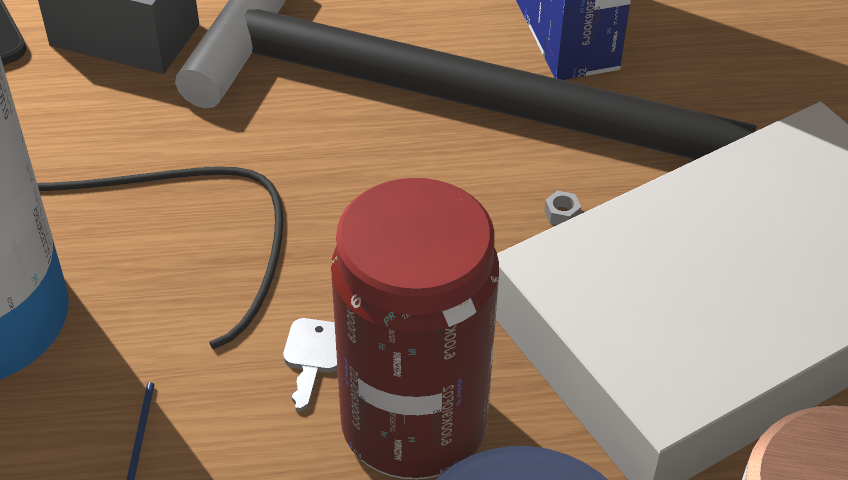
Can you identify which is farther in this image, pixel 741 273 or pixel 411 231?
pixel 741 273

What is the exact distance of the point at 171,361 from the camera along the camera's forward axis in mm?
642

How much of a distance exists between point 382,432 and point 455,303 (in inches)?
3.36

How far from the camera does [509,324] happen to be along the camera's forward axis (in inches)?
25.46

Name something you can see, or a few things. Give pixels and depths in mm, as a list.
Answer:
- hammer [442,80]: 743 mm
- nut [561,202]: 707 mm

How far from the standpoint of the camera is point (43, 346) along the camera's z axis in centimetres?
64.2

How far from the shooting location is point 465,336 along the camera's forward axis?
52.9cm

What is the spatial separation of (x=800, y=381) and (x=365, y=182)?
0.809ft

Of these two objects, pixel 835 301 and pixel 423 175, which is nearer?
pixel 835 301

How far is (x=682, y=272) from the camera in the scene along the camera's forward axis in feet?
2.061

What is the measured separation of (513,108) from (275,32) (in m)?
0.140

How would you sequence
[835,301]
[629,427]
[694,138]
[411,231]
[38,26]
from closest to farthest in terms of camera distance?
[411,231]
[629,427]
[835,301]
[694,138]
[38,26]

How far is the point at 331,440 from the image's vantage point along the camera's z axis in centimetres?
61.4

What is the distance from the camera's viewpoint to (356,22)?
2.642 ft

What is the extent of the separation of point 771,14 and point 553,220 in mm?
219

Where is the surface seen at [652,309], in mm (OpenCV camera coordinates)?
(102, 31, 614)

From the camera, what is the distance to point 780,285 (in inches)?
24.55

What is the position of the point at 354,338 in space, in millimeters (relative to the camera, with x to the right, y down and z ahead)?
(-27, 38, 536)
